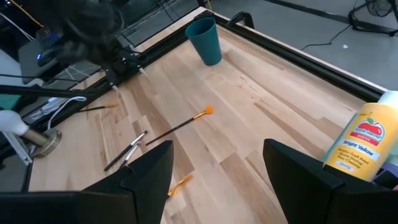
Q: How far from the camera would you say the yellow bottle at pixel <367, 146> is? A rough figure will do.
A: Depth: 9 inches.
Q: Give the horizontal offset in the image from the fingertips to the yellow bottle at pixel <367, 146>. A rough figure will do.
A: That's 7 inches right.
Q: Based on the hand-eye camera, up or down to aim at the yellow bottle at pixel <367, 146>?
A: Looks like down.
